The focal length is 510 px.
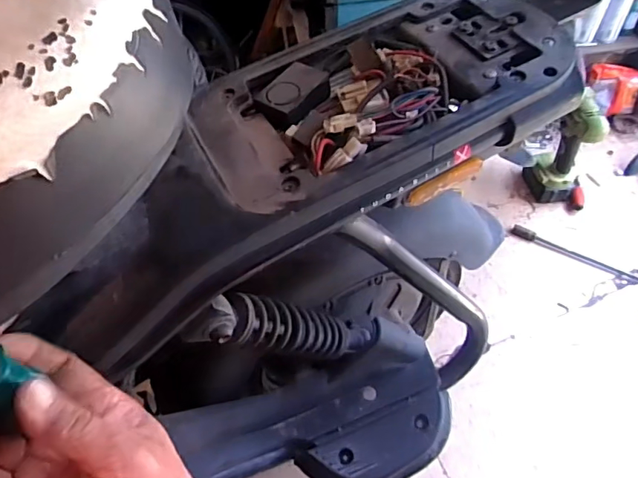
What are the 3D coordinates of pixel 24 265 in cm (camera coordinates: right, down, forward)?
(-11.5, 1.0, 20.7)

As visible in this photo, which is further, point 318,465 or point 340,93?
point 318,465

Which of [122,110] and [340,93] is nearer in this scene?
[122,110]

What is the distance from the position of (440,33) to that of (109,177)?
31.4cm

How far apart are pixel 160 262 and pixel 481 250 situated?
423 mm

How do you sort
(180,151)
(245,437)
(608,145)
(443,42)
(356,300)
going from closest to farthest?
(180,151) < (443,42) < (245,437) < (356,300) < (608,145)

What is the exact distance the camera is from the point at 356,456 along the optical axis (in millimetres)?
528

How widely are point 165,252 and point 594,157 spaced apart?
1.123 meters

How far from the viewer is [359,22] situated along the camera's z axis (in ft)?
1.411

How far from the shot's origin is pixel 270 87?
396mm

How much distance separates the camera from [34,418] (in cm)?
26.5

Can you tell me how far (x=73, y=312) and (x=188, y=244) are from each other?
94 mm

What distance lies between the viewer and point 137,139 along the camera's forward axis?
0.721 ft

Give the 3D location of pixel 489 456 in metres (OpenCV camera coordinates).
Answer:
(0.276, 0.352, 0.805)

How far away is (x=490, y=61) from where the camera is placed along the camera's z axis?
1.297ft

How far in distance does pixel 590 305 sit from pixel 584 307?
0.071 feet

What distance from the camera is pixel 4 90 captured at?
0.171m

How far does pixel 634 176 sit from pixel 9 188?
4.196 ft

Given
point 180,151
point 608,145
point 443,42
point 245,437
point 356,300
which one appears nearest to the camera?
point 180,151

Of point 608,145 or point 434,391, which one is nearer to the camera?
point 434,391

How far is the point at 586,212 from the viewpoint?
130.9cm

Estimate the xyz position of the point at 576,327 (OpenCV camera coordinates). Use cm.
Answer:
(50.1, 17.3, 95.9)

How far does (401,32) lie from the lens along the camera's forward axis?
43.4 cm
